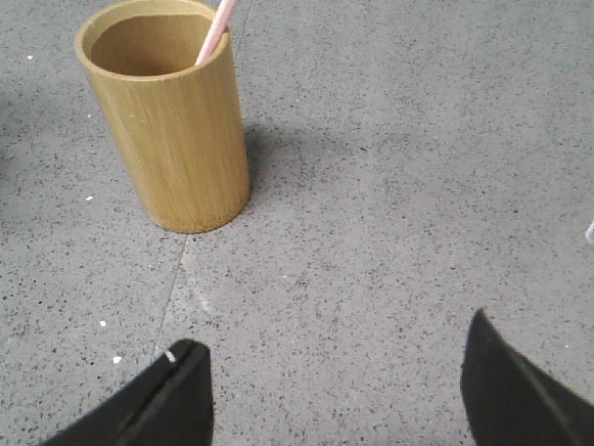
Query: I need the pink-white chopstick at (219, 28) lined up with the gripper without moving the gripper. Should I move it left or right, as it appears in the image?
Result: Right.
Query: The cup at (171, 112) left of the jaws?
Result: Yes.
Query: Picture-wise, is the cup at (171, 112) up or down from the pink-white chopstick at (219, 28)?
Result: Down.
